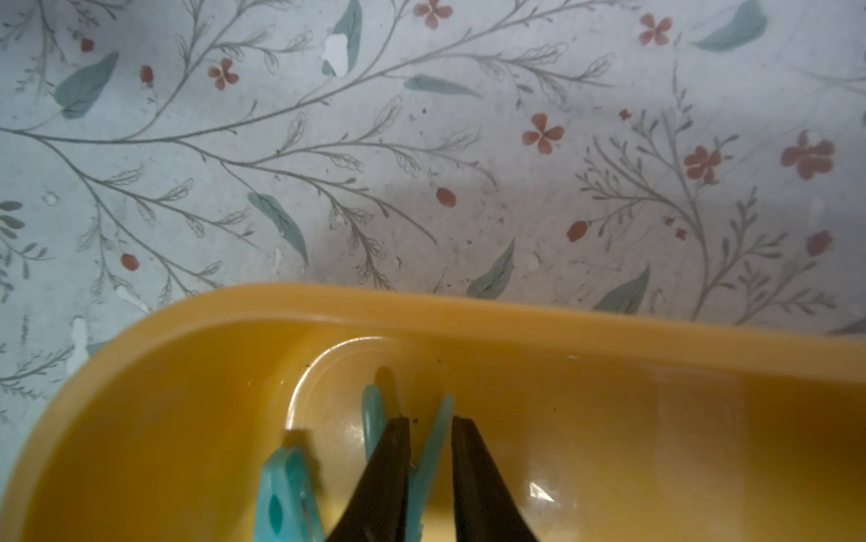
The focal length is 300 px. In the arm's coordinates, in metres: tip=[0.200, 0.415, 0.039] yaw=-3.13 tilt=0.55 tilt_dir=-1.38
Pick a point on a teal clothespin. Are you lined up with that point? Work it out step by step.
Teal clothespin: at (434, 450)
Spot straight below the gripper: (434, 421)
Gap right in the image ~ 0.000 m
Gap up in the image ~ -0.008 m
Image right, in the arm's axes = (cos(yaw), sin(yaw)) = (cos(-3.13), sin(-3.13)) = (-1.000, -0.012)
Image up, in the arm's axes = (-sin(yaw), cos(yaw)) = (0.012, -1.000)
Move = gap right * image right + gap up * image up = 0.000 * (-1.000, -0.012) + (-0.008) * (0.012, -1.000) = (0.000, 0.008) m
Target = tip + move = (0.200, 0.415) + (0.000, 0.008) = (0.200, 0.423) m
Length of the move = sqrt(0.000**2 + 0.008**2) = 0.008 m
Lined up (within 0.02 m)? 0.008 < 0.02, so yes
